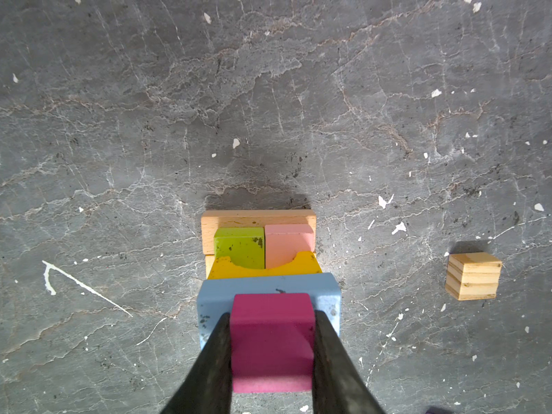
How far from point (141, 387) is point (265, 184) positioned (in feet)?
0.61

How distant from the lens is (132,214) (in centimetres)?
15.8

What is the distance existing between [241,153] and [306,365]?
0.12m

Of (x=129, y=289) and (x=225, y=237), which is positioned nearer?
(x=225, y=237)

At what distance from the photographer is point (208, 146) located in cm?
15.1

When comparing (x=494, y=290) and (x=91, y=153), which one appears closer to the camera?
(x=91, y=153)

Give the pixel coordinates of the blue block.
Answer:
(266, 285)

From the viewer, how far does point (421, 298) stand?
7.61 inches

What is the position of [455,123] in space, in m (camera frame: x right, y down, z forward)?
(0.124, -0.054, 0.160)

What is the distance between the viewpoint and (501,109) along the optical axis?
0.525ft

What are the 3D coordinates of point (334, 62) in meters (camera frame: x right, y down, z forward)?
(0.037, -0.086, 0.144)

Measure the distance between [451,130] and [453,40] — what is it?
0.05 m

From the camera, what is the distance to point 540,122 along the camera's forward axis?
16.4 cm

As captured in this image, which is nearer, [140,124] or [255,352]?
[255,352]

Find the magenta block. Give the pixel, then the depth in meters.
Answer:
(271,346), 0.083 meters

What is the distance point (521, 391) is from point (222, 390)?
0.31 m

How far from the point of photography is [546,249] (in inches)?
7.53

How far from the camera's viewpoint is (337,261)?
0.587ft

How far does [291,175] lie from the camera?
0.16 metres
